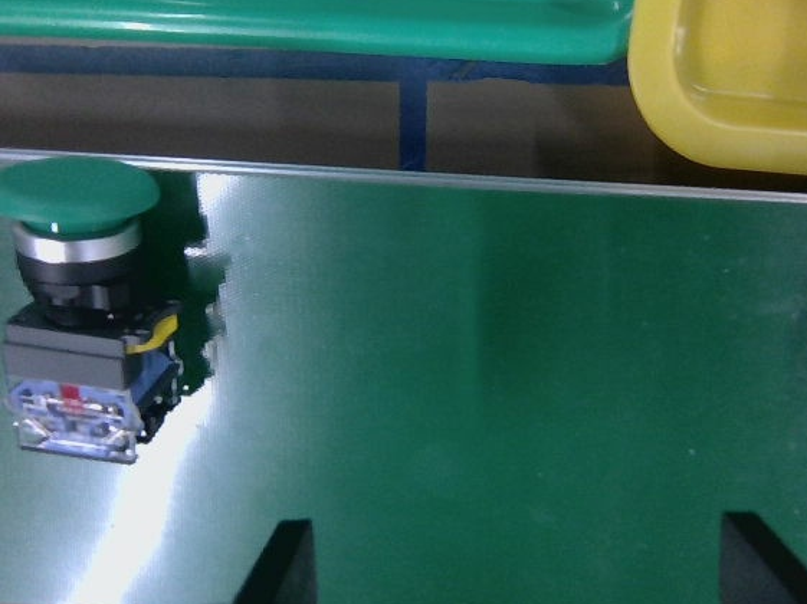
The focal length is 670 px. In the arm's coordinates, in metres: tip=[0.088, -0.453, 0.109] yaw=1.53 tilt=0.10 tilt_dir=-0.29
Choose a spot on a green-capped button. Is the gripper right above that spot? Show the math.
Green-capped button: pixel (72, 196)
Spot straight below the gripper: (506, 449)
Error right in the picture ≈ -0.108 m
Error up in the picture ≈ 0.080 m
Picture right, in the arm's axes = (cos(yaw), sin(yaw)) = (cos(1.53), sin(1.53)) = (0.041, 0.999)
Picture up, in the arm's axes = (-sin(yaw), cos(yaw)) = (-0.999, 0.041)
Move = error right × picture right + error up × picture up = -0.108 × (0.041, 0.999) + 0.080 × (-0.999, 0.041) = (-0.084, -0.105) m
Target = tip + move = (0.088, -0.453) + (-0.084, -0.105) = (0.004, -0.558) m
Length of the move = √((-0.084)² + (-0.105)²) = 0.134 m
Lined up (within 0.02 m)? 0.134 ≥ 0.02, so no
